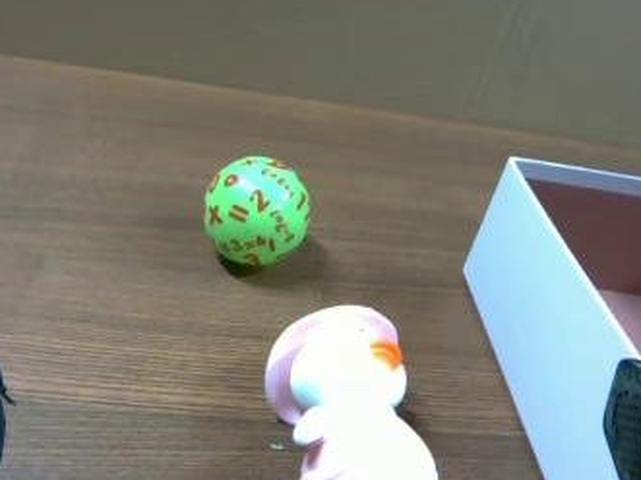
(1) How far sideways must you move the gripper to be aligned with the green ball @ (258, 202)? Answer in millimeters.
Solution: 29 millimeters left
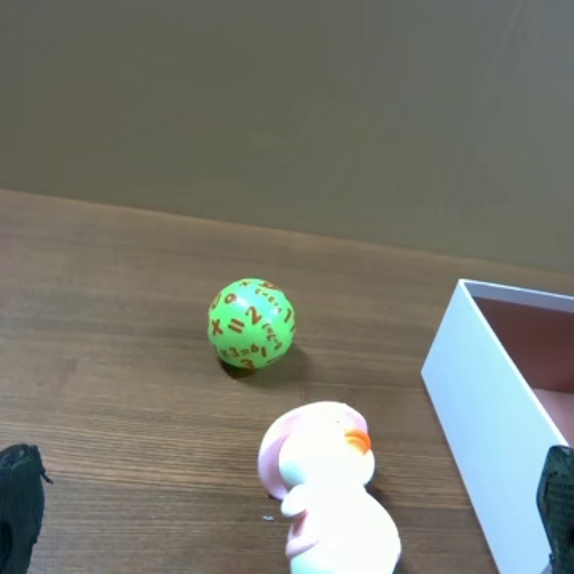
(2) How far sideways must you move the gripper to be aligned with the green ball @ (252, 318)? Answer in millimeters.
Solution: 29 millimeters left
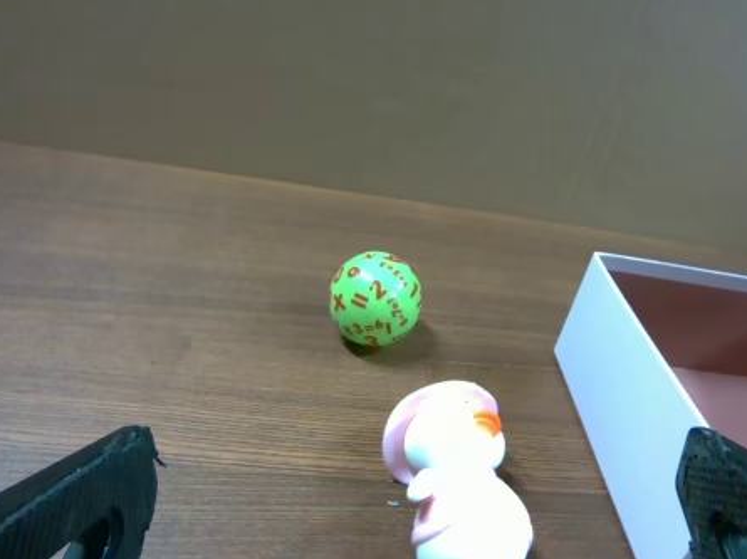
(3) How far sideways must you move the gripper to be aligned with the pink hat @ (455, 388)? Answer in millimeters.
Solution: 19 millimeters right
